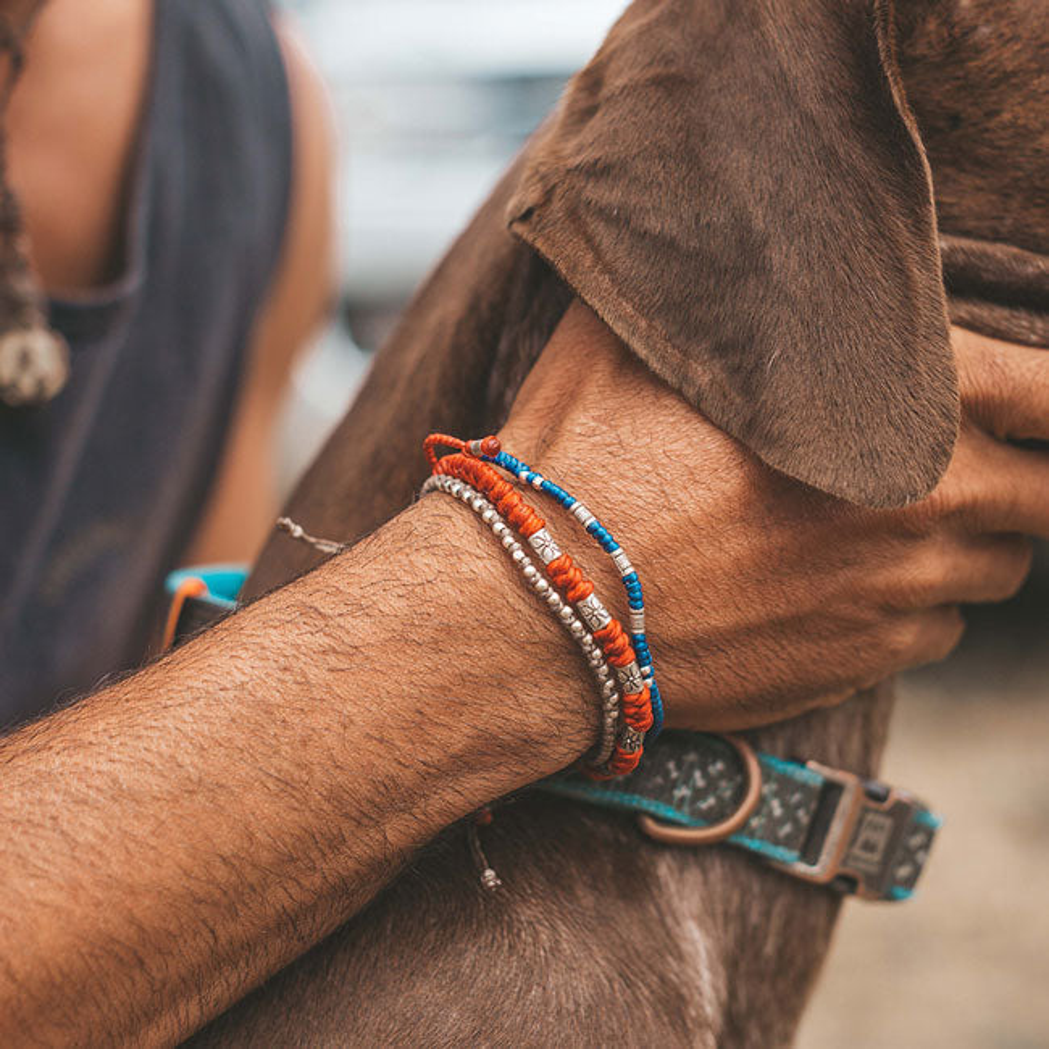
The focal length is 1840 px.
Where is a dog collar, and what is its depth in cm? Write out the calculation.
Location: (707, 785)
Edge pixels: (171, 597), (920, 862)
Apparent span = √((920 - 171)² + (862 - 597)²) = 794 px
Actual span ≈ 16.1 cm
Depth = focal length · actual span / apparent span = 1840 · 16.1 / 794 = 37.3 cm
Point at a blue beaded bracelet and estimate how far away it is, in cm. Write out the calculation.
Location: (610, 549)
Edge pixels: (488, 439), (662, 727)
Apparent span = √((662 - 488)² + (727 - 439)²) = 336 px
Actual span ≈ 6.0 cm
Depth = focal length · actual span / apparent span = 1840 · 6.0 / 336 = 32.9 cm
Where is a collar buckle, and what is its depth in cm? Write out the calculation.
Location: (865, 838)
Edge pixels: (814, 823), (927, 854)
Apparent span = √((927 - 814)² + (854 - 823)²) = 117 px
Actual span ≈ 2.4 cm
Depth = focal length · actual span / apparent span = 1840 · 2.4 / 117 = 37.7 cm
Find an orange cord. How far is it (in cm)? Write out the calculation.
Location: (555, 573)
Edge pixels: (446, 434), (639, 760)
Apparent span = √((639 - 446)² + (760 - 434)²) = 379 px
Actual span ≈ 6.8 cm
Depth = focal length · actual span / apparent span = 1840 · 6.8 / 379 = 33.0 cm
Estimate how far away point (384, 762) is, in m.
0.326
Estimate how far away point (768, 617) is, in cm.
35.6
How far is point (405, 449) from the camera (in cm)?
39.9
